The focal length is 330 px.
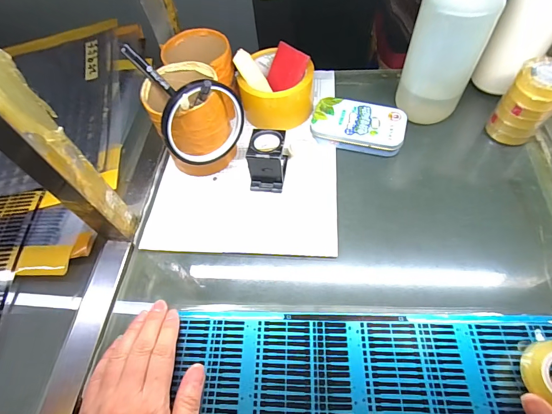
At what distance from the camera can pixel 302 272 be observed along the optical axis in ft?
1.06

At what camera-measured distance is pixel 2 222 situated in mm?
376

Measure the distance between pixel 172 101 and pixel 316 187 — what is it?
6.96 inches

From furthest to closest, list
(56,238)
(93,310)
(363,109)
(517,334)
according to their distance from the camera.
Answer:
1. (363,109)
2. (56,238)
3. (93,310)
4. (517,334)

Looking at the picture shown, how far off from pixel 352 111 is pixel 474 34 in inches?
5.51

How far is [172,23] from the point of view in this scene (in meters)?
0.44

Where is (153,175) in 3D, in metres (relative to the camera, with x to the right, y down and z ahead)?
(-0.152, -0.039, 0.404)

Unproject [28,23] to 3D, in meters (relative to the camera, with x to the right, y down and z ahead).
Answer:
(-0.380, -0.281, 0.501)

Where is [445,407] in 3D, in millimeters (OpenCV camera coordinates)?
(132, 156, 254)

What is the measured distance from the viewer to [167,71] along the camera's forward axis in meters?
0.36

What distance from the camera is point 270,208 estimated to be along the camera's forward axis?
36.7cm

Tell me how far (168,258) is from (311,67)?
281mm

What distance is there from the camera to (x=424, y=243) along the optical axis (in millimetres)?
329

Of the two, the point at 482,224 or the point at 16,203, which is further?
the point at 16,203

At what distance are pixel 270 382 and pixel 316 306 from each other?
0.07m

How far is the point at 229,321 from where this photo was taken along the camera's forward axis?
30.2 cm

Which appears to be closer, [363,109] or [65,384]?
[65,384]

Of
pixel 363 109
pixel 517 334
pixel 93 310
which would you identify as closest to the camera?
pixel 517 334

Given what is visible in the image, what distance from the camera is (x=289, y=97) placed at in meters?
0.40

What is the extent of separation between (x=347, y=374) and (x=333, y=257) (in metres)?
0.10

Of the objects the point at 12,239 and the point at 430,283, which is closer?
the point at 430,283

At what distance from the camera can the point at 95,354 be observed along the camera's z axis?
0.30 metres

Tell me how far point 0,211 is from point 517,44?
633 millimetres
